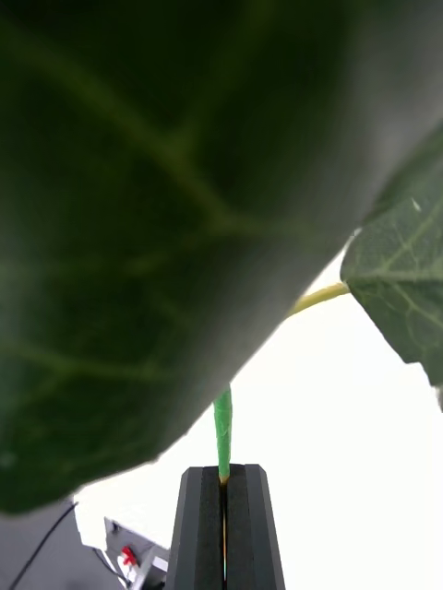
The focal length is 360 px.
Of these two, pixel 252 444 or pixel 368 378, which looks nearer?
pixel 368 378

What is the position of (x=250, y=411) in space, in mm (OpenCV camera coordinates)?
(27, 92, 290)

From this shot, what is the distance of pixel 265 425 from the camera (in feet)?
0.937

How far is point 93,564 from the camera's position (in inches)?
56.26

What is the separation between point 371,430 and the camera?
252 mm

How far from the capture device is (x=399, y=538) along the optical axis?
0.252m

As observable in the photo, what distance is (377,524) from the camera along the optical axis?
0.257 metres

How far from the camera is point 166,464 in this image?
0.331 metres

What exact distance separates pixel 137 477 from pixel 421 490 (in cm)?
24.3

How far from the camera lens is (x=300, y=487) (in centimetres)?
27.9

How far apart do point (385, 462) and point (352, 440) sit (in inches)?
1.00

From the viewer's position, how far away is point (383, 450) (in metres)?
0.250

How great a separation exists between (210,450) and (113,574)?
1490 mm

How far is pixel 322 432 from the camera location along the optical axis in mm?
267

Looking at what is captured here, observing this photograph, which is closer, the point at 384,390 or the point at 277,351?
the point at 384,390

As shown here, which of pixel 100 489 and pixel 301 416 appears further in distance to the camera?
pixel 100 489

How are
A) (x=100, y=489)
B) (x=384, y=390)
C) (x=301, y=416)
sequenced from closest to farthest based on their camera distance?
(x=384, y=390) → (x=301, y=416) → (x=100, y=489)

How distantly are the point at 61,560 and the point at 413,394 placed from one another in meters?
1.830

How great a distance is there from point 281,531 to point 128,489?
15.4cm

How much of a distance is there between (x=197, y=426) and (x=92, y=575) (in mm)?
1587

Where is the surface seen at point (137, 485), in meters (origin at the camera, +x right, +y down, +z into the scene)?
(-0.077, 0.184, 0.350)

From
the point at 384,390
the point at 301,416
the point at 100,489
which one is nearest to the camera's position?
the point at 384,390

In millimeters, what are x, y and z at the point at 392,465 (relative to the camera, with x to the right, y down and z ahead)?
(122, 117, 249)
